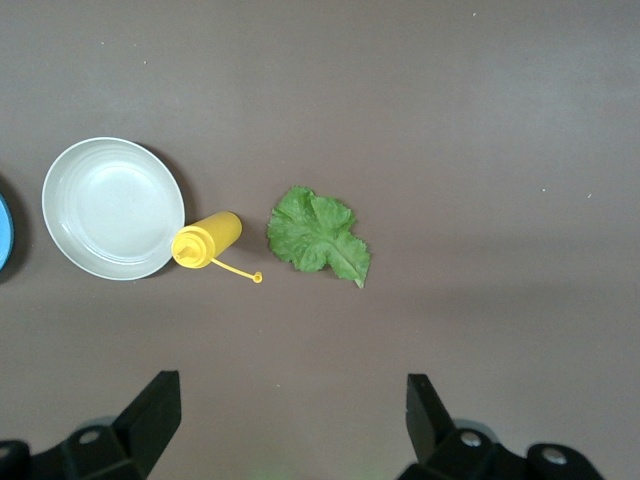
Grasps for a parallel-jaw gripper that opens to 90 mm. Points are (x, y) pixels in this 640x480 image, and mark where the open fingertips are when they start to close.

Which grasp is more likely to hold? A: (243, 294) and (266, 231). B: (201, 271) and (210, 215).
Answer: B

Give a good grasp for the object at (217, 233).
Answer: [[193, 278], [214, 207]]

